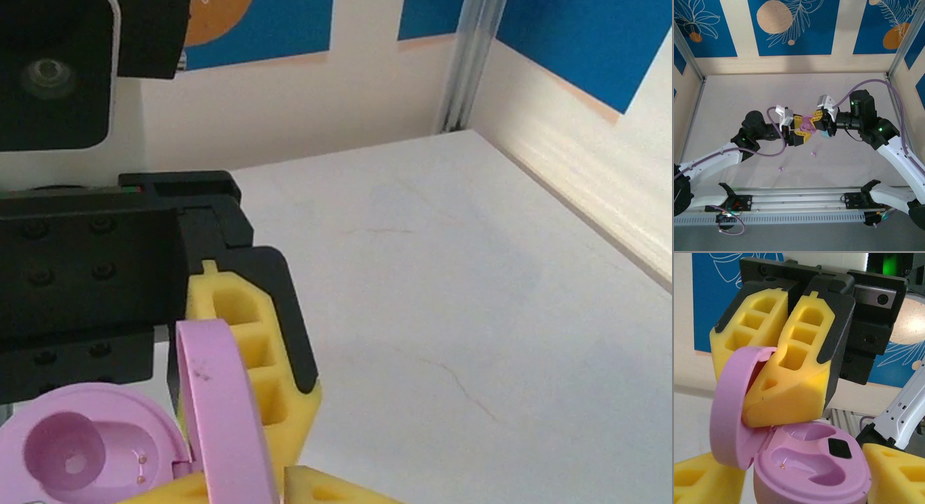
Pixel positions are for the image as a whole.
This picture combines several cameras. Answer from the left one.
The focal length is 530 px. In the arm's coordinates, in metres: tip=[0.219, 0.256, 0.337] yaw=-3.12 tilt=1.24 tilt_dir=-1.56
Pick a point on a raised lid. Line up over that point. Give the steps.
Raised lid: pixel (228, 436)
Where the gripper would land: (266, 490)
Error right in the image ≈ -0.005 m
Error up in the image ≈ -0.006 m (as if seen from straight overhead; perspective puts the point's pixel above the landing spot)
Image right, in the arm's axes = (cos(yaw), sin(yaw)) = (cos(-3.12), sin(-3.12)) = (-1.000, -0.022)
Image up, in the arm's axes = (-sin(yaw), cos(yaw)) = (0.022, -1.000)
Move = error right × image right + error up × image up = -0.005 × (-1.000, -0.022) + (-0.006) × (0.022, -1.000) = (0.005, 0.006) m
Target = tip + move = (0.219, 0.256) + (0.005, 0.006) = (0.224, 0.262) m
Distance to move = √(0.005² + 0.006²) = 0.008 m
Lined up before moving (within 0.02 m)? 0.008 < 0.02, so yes
